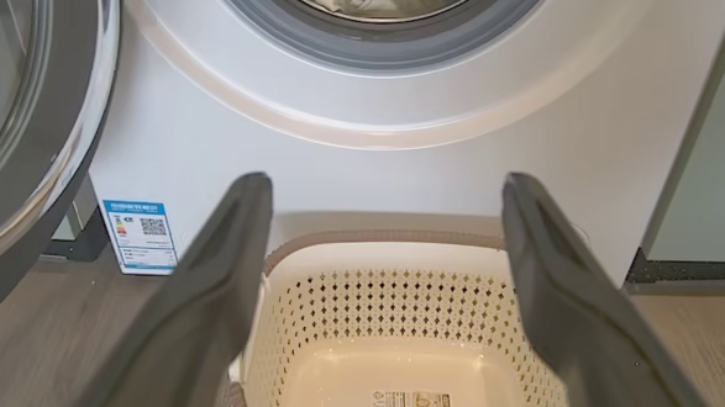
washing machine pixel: x=469, y=120
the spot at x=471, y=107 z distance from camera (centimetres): 55.4
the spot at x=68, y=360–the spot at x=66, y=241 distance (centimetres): 12.4
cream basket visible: yes
